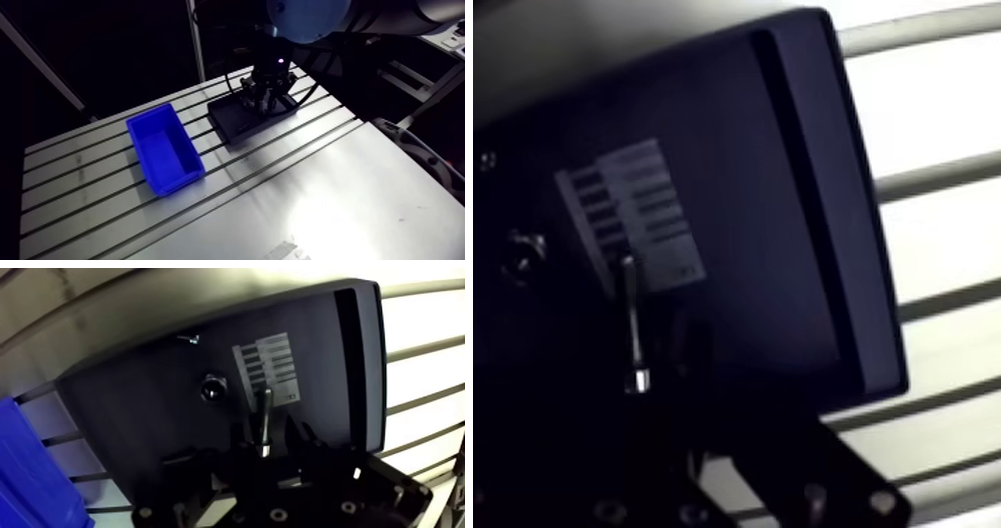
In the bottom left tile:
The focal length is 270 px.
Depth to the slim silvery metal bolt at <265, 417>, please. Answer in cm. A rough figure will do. 18 cm
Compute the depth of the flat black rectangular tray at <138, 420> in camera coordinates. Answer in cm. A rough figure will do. 19 cm
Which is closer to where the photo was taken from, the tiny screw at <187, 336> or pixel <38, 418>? the tiny screw at <187, 336>
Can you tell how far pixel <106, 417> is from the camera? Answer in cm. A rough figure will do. 19 cm
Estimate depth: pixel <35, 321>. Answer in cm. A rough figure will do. 16 cm
